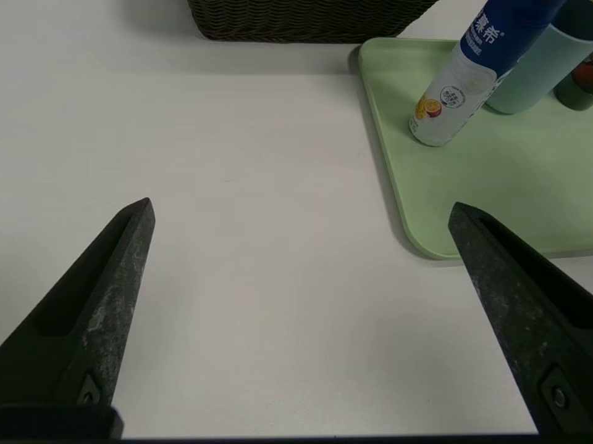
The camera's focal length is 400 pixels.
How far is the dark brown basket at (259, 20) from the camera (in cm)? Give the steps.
Physical size: about 23.2 cm
Edge pixels: (195, 21), (412, 21)
Size in the image = 412 - 195 = 217 px
Depth = focal length * physical size / size in the image = 400 * 23.2 / 217 = 42.8 cm
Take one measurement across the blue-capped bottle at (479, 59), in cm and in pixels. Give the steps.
Physical size: about 4.6 cm
Edge pixels: (459, 43), (503, 79)
Size in the image = sqrt((503 - 459)^2 + (79 - 43)^2) = 57 px
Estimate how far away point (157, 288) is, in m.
0.308
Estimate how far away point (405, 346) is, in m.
0.313
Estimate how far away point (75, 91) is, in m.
0.380
